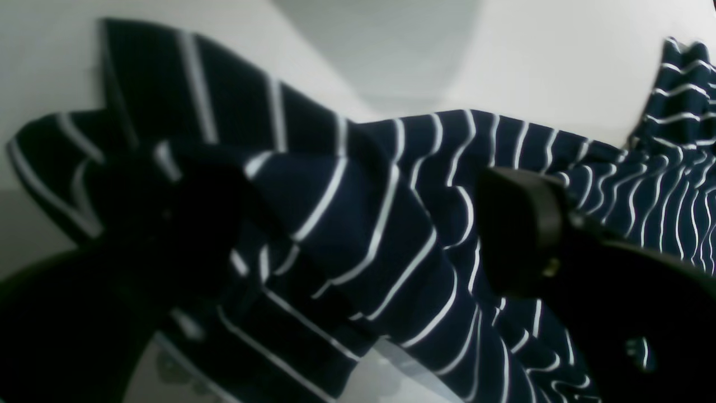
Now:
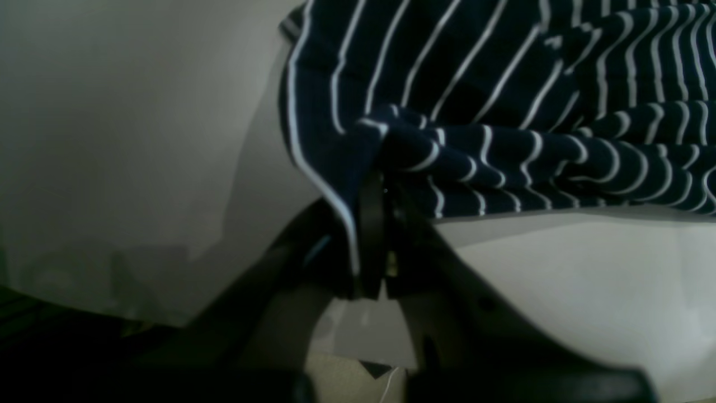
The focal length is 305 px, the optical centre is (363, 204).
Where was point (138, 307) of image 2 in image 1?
out of view
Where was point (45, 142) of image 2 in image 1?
out of view
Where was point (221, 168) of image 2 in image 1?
out of view
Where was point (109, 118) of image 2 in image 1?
out of view
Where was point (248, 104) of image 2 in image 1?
out of view
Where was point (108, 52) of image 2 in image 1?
out of view
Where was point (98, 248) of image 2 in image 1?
out of view
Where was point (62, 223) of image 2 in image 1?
out of view
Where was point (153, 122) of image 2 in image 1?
out of view
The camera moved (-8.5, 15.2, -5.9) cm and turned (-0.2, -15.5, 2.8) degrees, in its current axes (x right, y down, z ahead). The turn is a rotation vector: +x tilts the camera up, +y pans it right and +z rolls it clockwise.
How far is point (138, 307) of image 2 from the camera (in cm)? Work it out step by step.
Same point in image 1: out of view, so can't triangulate
Depth ≈ 22.5 cm
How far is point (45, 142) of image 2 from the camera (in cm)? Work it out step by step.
Same point in image 1: out of view, so can't triangulate
Depth ≈ 22.1 cm
